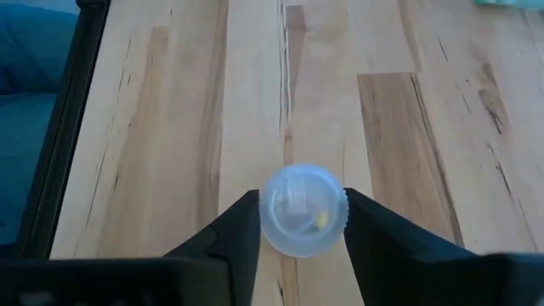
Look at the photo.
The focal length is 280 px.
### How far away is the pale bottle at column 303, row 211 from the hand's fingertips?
Around 0.015 m, I'd say.

